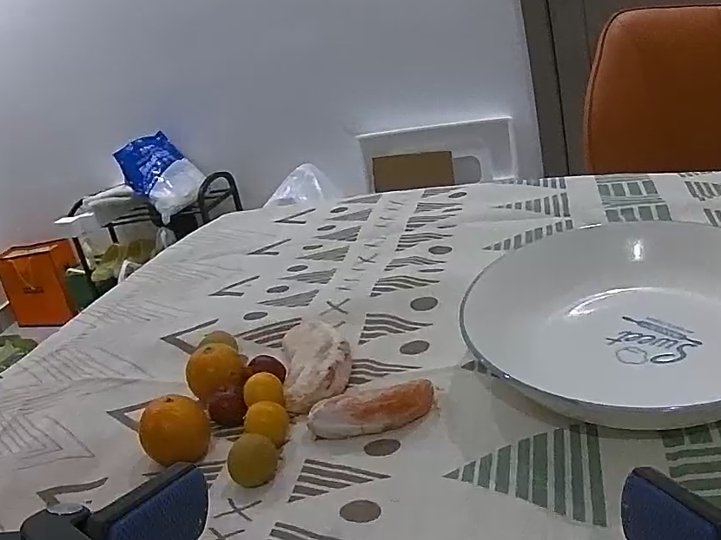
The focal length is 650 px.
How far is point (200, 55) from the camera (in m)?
1.907
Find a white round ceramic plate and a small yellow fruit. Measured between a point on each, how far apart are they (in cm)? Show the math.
White round ceramic plate: pixel (641, 326), depth: about 36.9 cm
Small yellow fruit: pixel (254, 452), depth: about 31.3 cm
Offset across the image: about 22.3 cm
Depth offset = 36.9 - 31.3 = 5.6 cm
Distance = sqrt(offset across the image^2 + depth offset^2) = sqrt(22.3^2 + 5.6^2) = 23.0 cm
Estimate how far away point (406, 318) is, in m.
0.434
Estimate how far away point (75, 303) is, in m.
2.306
